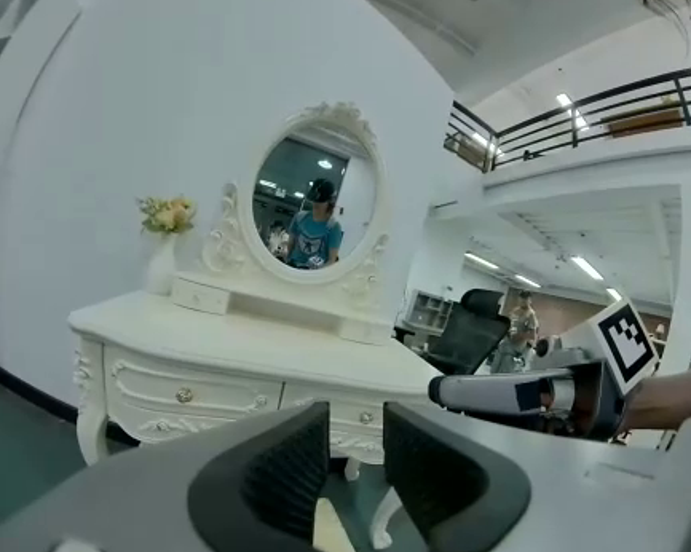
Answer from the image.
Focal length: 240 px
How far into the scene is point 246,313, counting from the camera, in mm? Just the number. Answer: 750
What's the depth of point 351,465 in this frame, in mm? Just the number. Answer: 976
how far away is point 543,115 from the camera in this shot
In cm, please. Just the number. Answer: 227.9
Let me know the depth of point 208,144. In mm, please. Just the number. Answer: 718
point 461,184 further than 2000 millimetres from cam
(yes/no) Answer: yes
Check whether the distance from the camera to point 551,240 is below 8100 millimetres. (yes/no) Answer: yes
